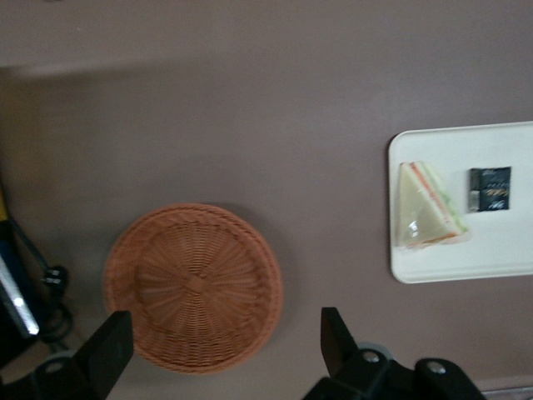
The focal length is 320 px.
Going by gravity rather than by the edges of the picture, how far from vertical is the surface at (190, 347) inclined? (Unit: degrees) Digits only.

49

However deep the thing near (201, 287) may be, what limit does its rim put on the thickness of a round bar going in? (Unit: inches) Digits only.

10.7

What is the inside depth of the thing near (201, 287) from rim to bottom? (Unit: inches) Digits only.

1.9

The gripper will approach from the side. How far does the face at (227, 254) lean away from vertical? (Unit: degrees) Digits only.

83

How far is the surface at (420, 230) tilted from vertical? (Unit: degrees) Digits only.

87

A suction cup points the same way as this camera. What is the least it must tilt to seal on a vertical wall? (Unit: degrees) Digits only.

83

